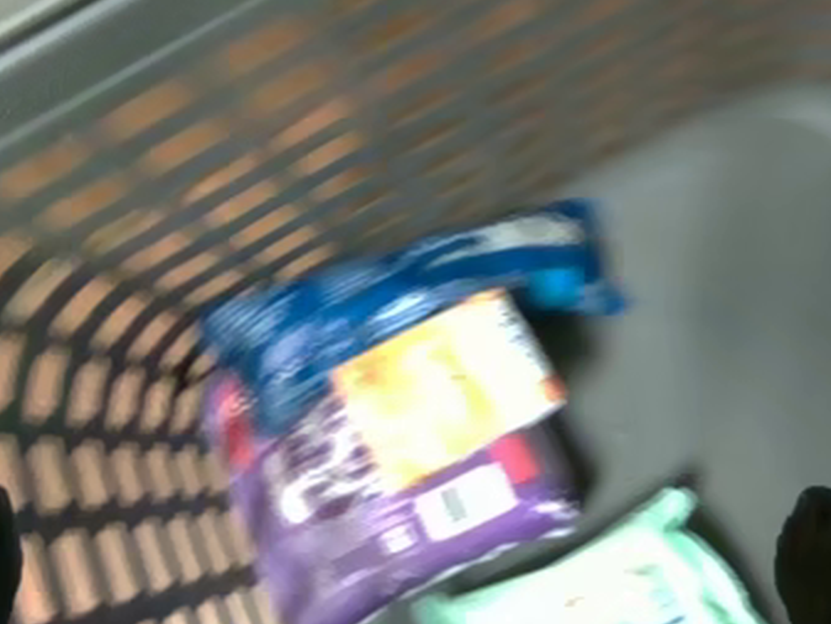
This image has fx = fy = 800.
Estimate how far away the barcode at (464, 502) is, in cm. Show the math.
Physical size ≈ 3.8 cm
Endpoints: (421, 524), (507, 481)
Size in pixels = √((507 - 421)² + (524 - 481)²) = 96 px
Distance = focal length · physical size / size in pixels = 800 · 3.8 / 96 = 31.7 cm
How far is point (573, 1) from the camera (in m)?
0.26
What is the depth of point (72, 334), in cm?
29.0
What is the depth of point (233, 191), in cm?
26.8
